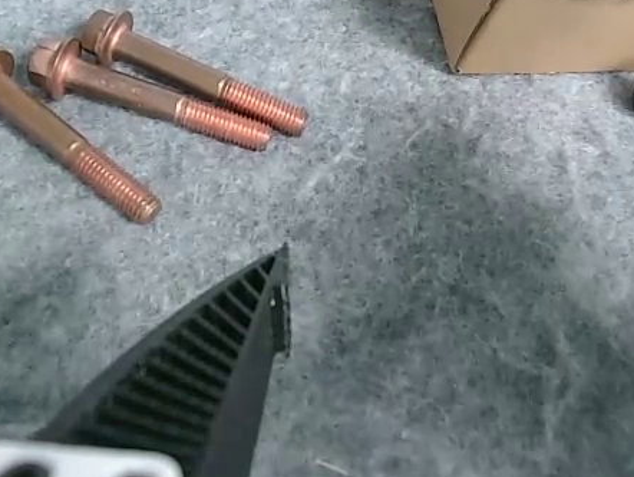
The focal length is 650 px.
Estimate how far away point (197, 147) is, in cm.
20.5
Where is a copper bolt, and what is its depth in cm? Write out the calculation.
Position in the image: (58, 69)
Endpoints: (31, 60), (228, 111)
Apparent size = √((228 − 31)² + (111 − 60)²) = 203 px
Physical size ≈ 6.0 cm
Depth = focal length × physical size ÷ apparent size = 650 × 6.0 ÷ 203 = 19.2 cm
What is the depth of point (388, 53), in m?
0.235
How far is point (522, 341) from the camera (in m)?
0.191
